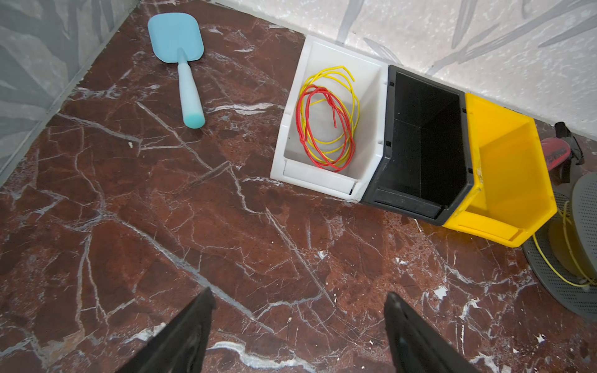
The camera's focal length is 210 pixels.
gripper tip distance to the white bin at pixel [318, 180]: 0.18 m
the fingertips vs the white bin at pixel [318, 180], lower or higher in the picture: lower
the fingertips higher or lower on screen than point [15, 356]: higher
